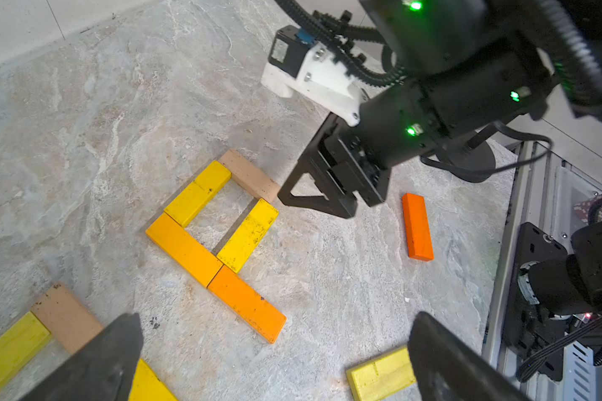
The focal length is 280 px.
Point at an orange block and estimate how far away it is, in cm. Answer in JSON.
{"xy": [232, 290], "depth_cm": 30.0}
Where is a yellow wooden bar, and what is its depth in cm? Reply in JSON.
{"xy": [237, 250], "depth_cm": 32.2}
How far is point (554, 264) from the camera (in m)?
0.364
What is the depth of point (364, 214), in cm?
39.6
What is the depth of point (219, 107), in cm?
43.3
